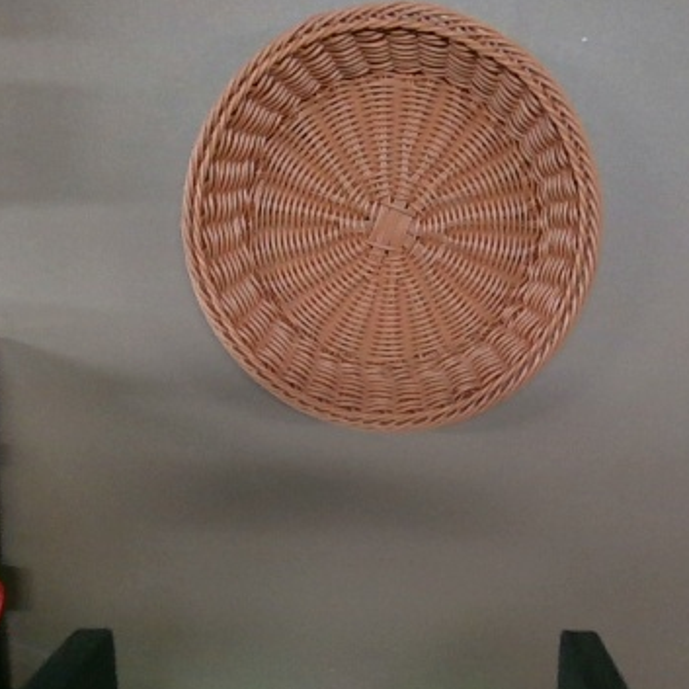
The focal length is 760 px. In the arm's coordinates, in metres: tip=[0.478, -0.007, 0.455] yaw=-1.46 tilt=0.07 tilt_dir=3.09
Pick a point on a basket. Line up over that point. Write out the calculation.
Basket: pixel (391, 209)
Going straight down, the gripper lands at: (387, 332)
Gap right in the picture ≈ 0.004 m
Gap up in the picture ≈ 0.093 m
Picture right, in the arm's axes = (cos(yaw), sin(yaw)) = (cos(-1.46), sin(-1.46)) = (0.111, -0.994)
Picture up, in the arm's axes = (-sin(yaw), cos(yaw)) = (0.994, 0.111)
Move = gap right × picture right + gap up × picture up = 0.004 × (0.111, -0.994) + 0.093 × (0.994, 0.111) = (0.093, 0.006) m
New position = tip + move = (0.478, -0.007) + (0.093, 0.006) = (0.571, -0.001) m
Length of the move = √(0.093² + 0.006²) = 0.093 m
Lined up already (within 0.02 m)? 0.093 ≥ 0.02, so no
